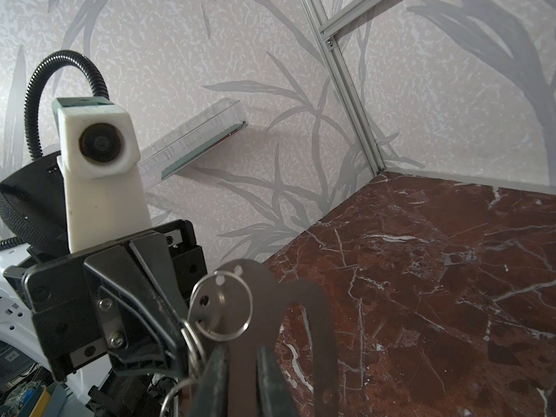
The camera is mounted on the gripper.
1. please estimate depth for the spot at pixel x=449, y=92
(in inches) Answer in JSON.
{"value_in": 22.3}
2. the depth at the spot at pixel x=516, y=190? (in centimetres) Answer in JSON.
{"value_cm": 52.2}
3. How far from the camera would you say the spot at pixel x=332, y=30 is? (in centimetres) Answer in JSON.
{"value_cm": 67.4}
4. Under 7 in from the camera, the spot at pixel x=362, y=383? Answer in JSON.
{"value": false}
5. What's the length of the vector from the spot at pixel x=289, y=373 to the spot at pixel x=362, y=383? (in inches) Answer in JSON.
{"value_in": 4.4}
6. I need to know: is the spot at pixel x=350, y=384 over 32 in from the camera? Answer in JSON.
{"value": false}
